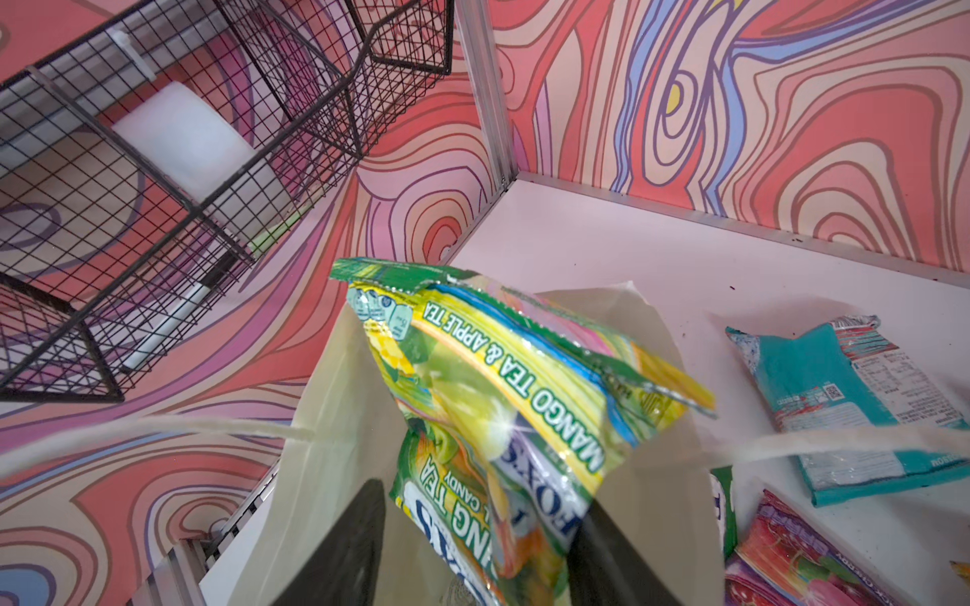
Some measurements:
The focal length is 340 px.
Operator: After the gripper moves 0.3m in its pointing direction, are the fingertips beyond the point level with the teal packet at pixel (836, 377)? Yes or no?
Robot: Yes.
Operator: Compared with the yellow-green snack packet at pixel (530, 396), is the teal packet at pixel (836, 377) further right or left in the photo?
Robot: Right.
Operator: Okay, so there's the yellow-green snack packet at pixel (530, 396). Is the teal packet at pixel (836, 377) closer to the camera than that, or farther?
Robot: Farther.
